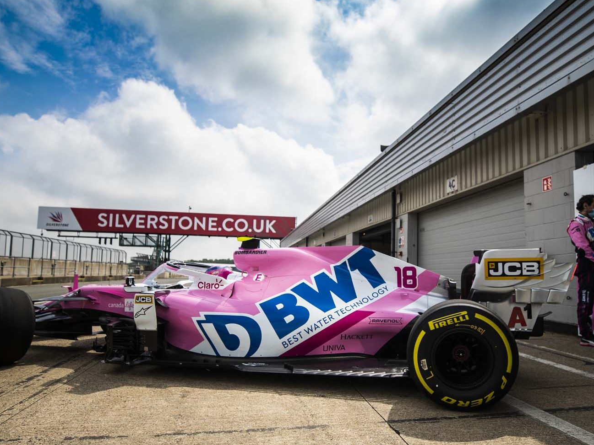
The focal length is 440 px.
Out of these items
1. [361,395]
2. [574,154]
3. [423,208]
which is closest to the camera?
[361,395]

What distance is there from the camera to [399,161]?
41.0ft

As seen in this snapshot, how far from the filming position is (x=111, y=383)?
344 cm

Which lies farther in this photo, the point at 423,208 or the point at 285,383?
the point at 423,208

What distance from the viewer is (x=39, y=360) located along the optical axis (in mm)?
4275

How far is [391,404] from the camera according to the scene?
3.00 meters

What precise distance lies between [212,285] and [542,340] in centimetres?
462

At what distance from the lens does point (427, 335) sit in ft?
9.74

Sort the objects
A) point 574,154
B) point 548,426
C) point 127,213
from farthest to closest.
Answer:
1. point 127,213
2. point 574,154
3. point 548,426

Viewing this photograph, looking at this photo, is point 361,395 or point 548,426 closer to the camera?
point 548,426

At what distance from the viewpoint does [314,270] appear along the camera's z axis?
382cm

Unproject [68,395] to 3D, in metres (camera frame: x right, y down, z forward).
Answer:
(-1.62, 1.23, 3.07)

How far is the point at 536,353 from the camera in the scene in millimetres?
4863

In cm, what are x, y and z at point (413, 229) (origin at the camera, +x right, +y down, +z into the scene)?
(336, 20, 1271)

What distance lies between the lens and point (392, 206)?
14279 millimetres

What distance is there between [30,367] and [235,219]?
28.1 metres

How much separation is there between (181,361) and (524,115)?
6351 mm

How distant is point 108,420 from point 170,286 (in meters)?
3.99

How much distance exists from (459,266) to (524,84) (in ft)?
14.9

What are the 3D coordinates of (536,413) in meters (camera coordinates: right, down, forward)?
(1.51, 1.21, 2.80)

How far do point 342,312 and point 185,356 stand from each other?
1.40 metres

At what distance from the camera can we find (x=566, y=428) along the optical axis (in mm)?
2541

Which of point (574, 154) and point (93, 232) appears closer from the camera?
point (574, 154)
